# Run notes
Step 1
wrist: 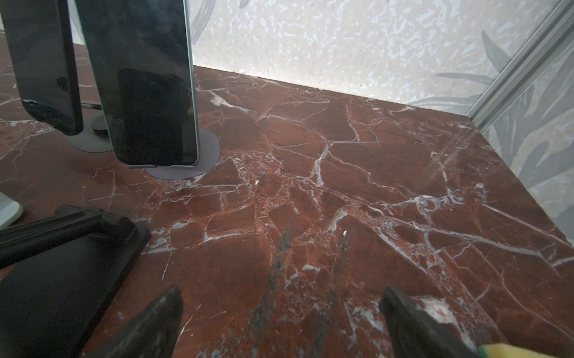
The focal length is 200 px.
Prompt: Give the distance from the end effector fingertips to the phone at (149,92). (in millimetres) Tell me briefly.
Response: The gap is 167 millimeters.

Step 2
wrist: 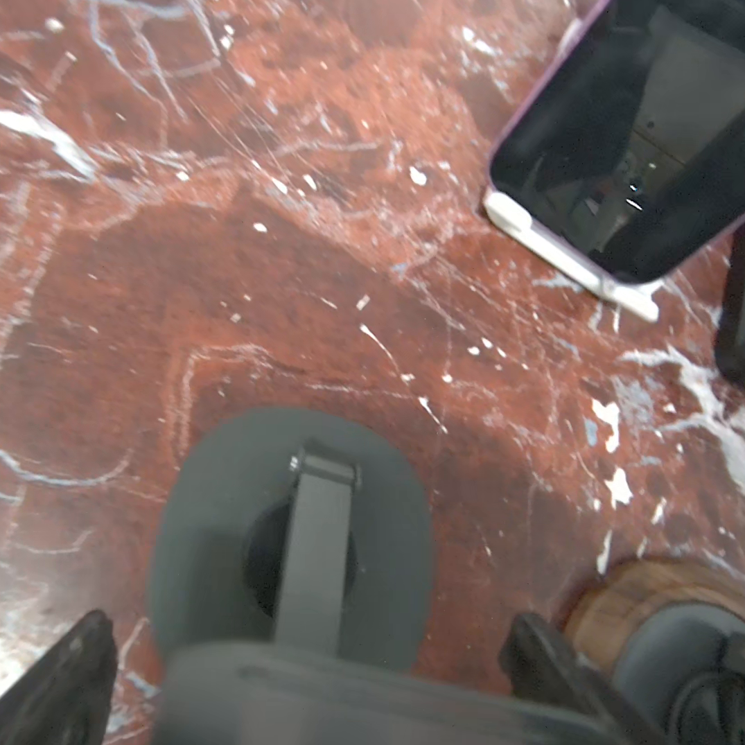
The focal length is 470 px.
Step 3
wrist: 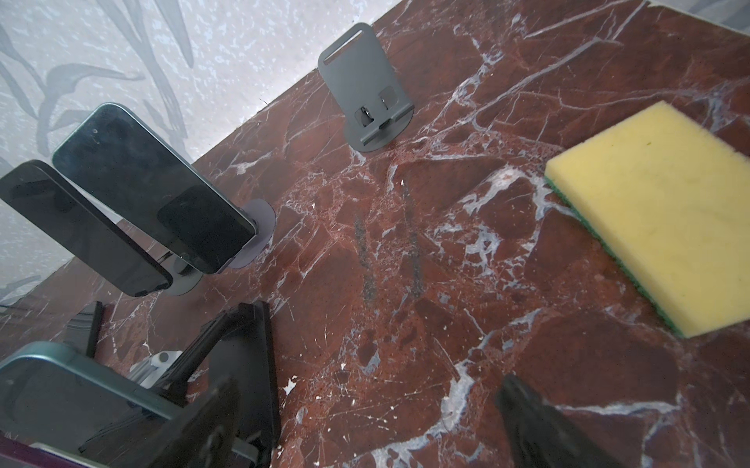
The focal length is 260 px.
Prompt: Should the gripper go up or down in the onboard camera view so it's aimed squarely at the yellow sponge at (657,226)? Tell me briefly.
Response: Looks like up.

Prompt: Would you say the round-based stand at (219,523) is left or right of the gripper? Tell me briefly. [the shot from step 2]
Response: Looks like left.

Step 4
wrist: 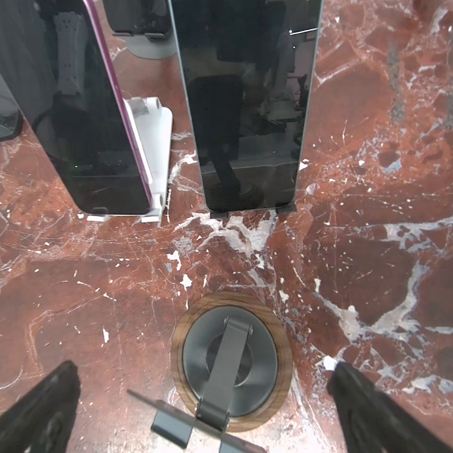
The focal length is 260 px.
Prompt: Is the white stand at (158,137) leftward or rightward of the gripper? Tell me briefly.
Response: left

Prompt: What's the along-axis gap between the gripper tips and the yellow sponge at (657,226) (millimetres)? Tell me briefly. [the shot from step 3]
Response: Around 66 millimeters to go.

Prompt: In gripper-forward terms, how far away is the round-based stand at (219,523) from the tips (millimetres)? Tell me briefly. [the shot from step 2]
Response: It's 37 millimeters.

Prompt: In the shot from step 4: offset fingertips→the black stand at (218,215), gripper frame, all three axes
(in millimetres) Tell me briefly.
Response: 16 millimeters to the right, 1 millimeter up and 132 millimeters forward, gripper frame.

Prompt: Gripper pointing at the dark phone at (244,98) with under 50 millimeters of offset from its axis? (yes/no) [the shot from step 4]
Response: no

